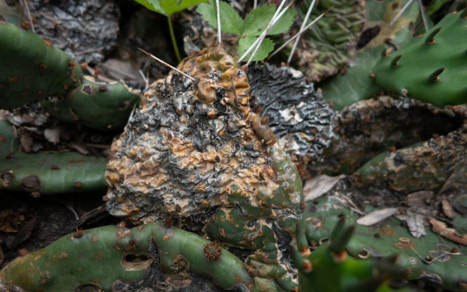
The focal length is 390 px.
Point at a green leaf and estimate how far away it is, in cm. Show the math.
Pixel: (264, 19)
Endpoints: (243, 23), (293, 17)
Size in pixels = sqrt((293 - 243)^2 + (23 - 17)^2) = 50 px
Physical size ≈ 2.2 cm
Distance from the camera = focal length * physical size / size in pixels = 390 * 2.2 / 50 = 17.2 cm
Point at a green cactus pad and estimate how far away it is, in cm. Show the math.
Pixel: (95, 104)
Endpoints: (44, 107), (138, 101)
Size in pixels = sqrt((138 - 44)^2 + (107 - 101)^2) = 94 px
Physical size ≈ 4.4 cm
Distance from the camera = focal length * physical size / size in pixels = 390 * 4.4 / 94 = 18.3 cm
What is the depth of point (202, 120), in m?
0.16
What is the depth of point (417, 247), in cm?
18.0
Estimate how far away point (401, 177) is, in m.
0.20
